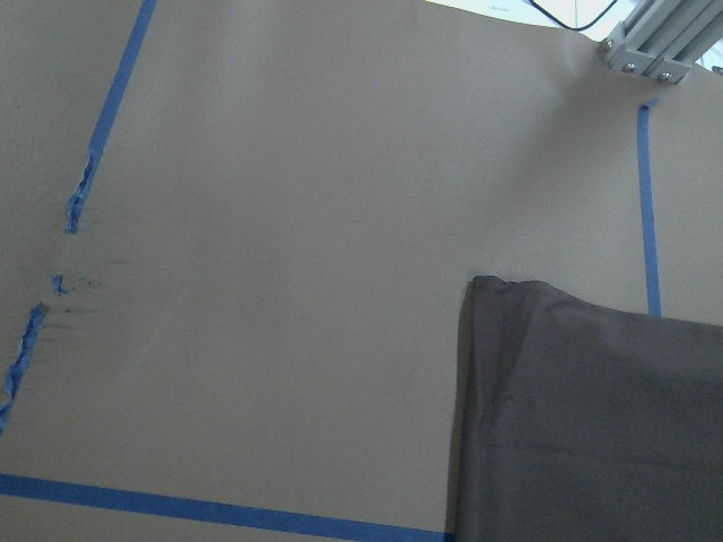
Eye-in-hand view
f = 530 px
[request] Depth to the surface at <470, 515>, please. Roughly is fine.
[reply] 31 centimetres
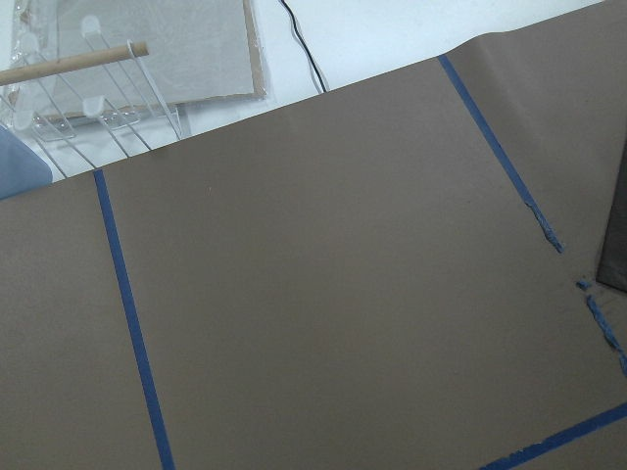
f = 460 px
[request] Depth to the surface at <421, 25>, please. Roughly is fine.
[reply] 67 centimetres
